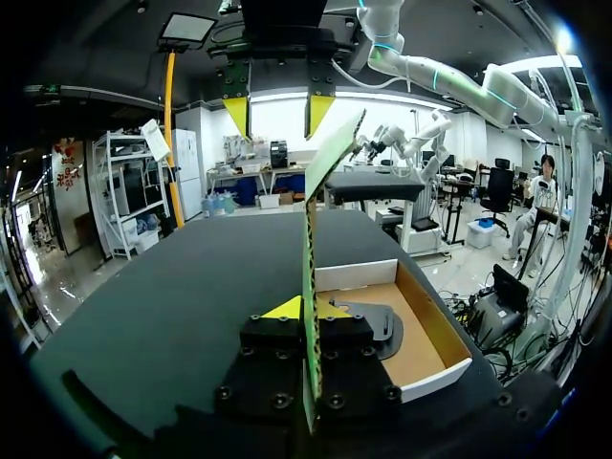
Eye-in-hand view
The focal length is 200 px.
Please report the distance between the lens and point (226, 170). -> 4232 mm
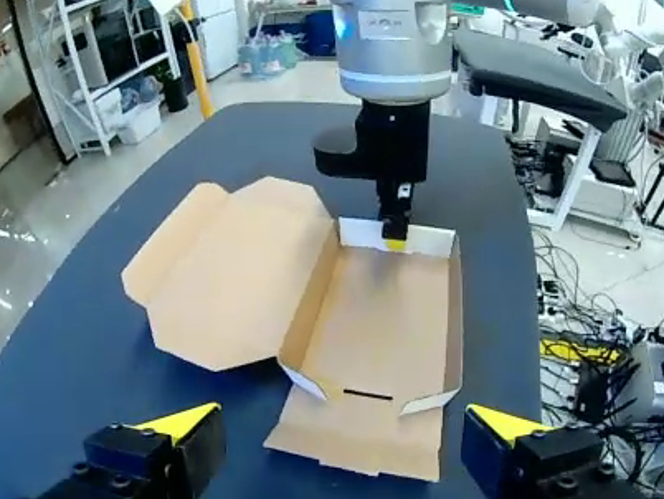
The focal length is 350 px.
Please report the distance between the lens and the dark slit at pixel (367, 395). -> 290 mm
